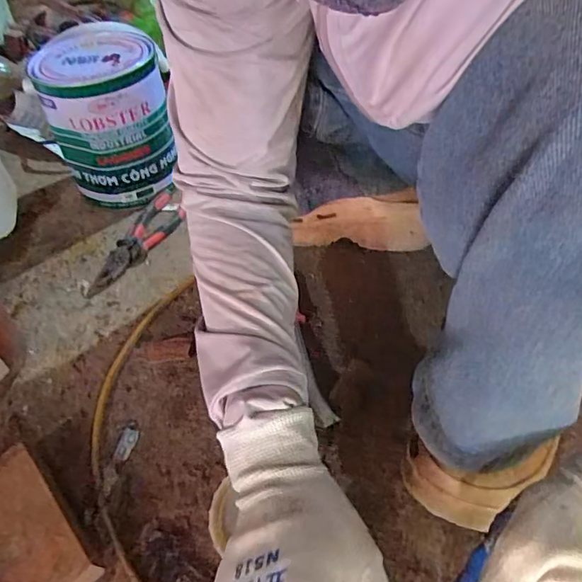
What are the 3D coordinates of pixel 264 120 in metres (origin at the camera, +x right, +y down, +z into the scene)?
(-0.018, -0.115, 0.336)

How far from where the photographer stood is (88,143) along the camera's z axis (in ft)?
2.124

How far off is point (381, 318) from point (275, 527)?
13.78 inches

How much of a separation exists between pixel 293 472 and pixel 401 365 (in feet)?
0.971

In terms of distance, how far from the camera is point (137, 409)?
51.9cm

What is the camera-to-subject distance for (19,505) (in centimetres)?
41.4

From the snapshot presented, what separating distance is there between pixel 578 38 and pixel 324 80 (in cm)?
29.2

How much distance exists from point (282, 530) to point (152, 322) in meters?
0.376

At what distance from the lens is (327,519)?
0.273 metres

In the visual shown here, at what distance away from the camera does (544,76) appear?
0.490ft

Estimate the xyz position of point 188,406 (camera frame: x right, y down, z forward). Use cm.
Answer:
(-10.7, 12.0, 51.9)

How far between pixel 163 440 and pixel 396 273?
1.091 feet

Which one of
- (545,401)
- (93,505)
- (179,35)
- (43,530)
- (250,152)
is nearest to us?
(545,401)

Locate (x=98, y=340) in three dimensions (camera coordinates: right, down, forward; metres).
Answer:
(-0.225, 0.058, 0.582)

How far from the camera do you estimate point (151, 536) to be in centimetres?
43.8

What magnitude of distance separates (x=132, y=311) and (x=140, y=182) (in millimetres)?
203

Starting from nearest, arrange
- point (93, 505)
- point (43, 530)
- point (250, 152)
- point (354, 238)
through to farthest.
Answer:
point (250, 152) < point (43, 530) < point (93, 505) < point (354, 238)

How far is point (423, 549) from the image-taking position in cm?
42.7

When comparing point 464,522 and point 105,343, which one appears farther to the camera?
point 105,343

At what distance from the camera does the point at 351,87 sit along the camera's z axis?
28.2 cm

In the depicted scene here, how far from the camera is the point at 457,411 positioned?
30.4 centimetres

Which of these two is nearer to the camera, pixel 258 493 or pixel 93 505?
pixel 258 493

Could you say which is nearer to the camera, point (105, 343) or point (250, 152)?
point (250, 152)
